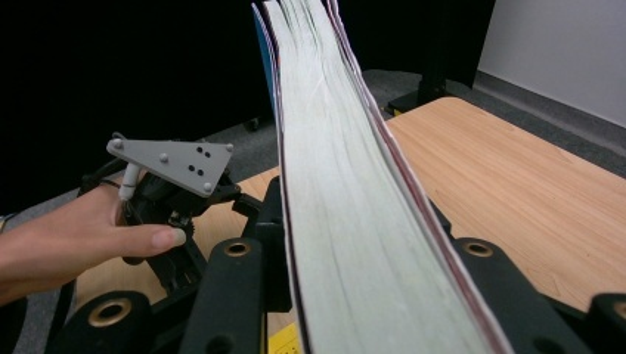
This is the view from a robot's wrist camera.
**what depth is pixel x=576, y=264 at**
29.7 centimeters

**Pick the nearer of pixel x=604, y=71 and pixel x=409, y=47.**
pixel x=604, y=71

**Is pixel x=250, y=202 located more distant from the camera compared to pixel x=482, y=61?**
no

